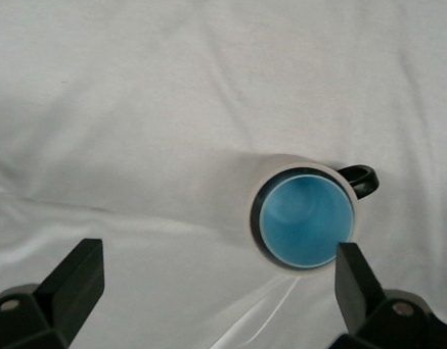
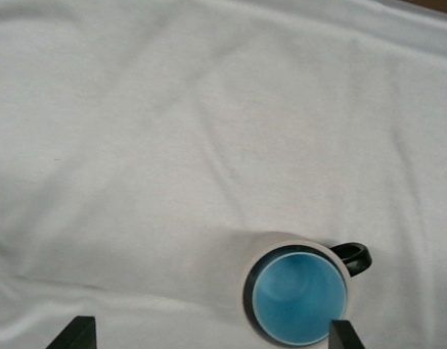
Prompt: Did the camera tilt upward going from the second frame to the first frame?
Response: no

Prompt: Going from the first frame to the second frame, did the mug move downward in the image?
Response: yes

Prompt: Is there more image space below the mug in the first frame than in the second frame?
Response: yes

